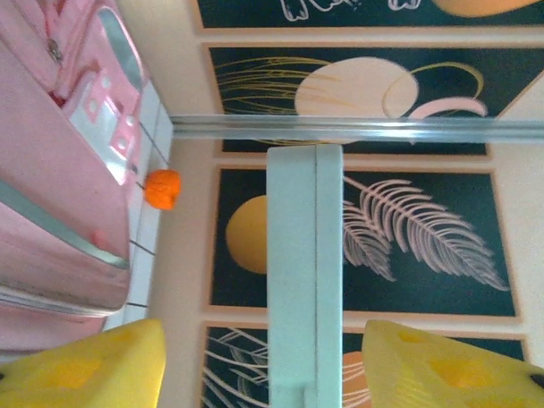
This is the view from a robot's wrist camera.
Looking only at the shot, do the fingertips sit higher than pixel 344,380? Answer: Yes.
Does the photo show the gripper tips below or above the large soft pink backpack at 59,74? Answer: In the photo, the gripper tips are below the large soft pink backpack at 59,74.
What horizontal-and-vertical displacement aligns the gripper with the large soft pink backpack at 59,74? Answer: Jog 6.1 inches to the left and 1.7 inches up.
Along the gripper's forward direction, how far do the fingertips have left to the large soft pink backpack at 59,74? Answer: It's 8.7 inches.
